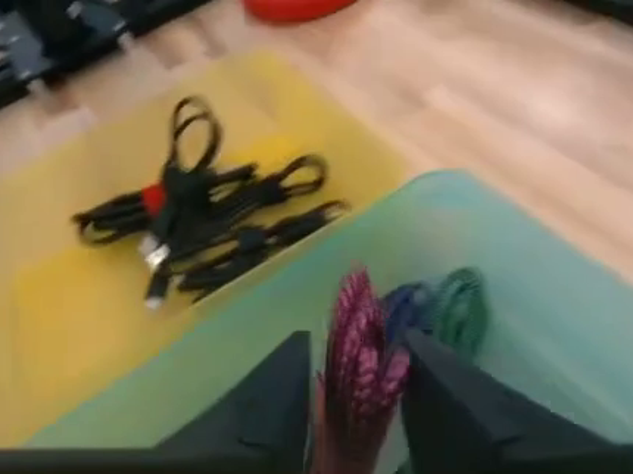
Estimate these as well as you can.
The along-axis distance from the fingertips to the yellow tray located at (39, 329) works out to 18.1 cm.
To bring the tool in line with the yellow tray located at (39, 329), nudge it left.
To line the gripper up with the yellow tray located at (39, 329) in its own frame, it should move 18.9 cm left and 9.1 cm down.
